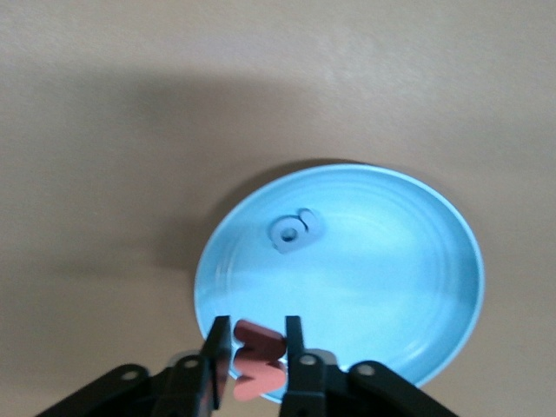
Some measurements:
the red letter located at [258, 358] measured width: 2.0 cm
nearer of the red letter located at [258, 358] and the grey-blue letter located at [294, 231]: the red letter
est. length of the red letter located at [258, 358]: 3.2 cm
the sky blue plate located at [391, 261] z-depth: 24.0 cm
